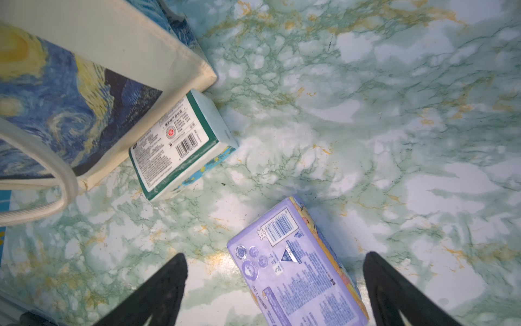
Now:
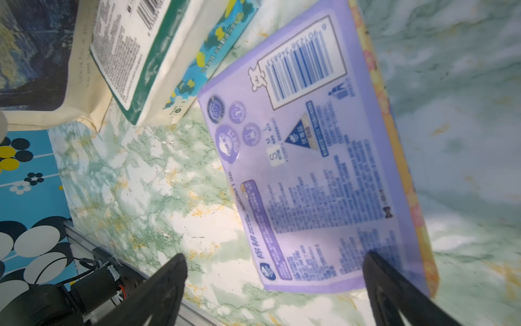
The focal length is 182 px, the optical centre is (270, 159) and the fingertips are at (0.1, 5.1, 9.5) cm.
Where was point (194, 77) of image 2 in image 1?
[196, 176]
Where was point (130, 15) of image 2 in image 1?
[170, 147]
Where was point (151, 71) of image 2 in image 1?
[174, 174]
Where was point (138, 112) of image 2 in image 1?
[155, 193]
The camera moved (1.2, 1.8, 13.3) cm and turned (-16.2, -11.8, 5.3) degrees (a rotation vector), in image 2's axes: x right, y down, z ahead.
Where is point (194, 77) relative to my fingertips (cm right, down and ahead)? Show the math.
In image 1: (196, 176)
Lens distortion: small, but non-square pixels can throw off triangulation
Depth by eye ≈ 16.4 cm
Right of the camera ≈ -6.8 cm
Down from the camera ≈ -6.9 cm
From the fingertips = (right, down, depth) − fingertips = (-6.8, -6.9, 16.4) − (0.1, 5.1, 9.5) = (-6.9, -12.0, 6.9) cm
Between the fingers? no
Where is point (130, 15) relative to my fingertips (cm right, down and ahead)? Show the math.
In image 1: (170, 147)
Lens distortion: small, but non-square pixels can throw off triangulation
Depth by eye ≈ 13.2 cm
Right of the camera ≈ -10.2 cm
Down from the camera ≈ -9.8 cm
From the fingertips = (right, down, depth) − fingertips = (-10.2, -9.8, 13.2) − (0.1, 5.1, 9.5) = (-10.3, -14.9, 3.7) cm
Between the fingers? no
